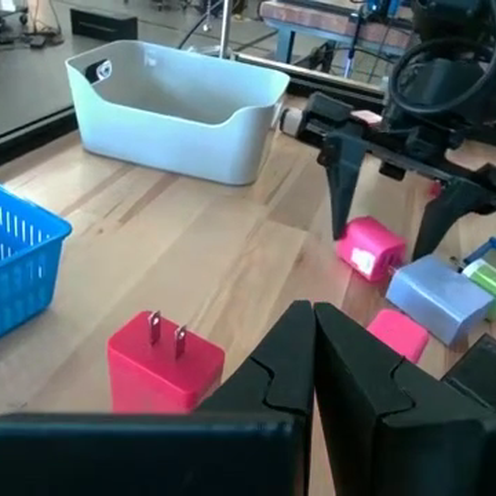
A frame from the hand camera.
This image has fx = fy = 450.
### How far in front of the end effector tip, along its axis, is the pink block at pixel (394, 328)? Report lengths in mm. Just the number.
126

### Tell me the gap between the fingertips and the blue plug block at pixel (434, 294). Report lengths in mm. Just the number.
210

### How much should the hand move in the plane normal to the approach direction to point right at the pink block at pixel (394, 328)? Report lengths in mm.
right 60 and down 71

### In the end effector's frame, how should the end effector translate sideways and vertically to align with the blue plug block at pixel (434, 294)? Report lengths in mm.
right 98 and down 71

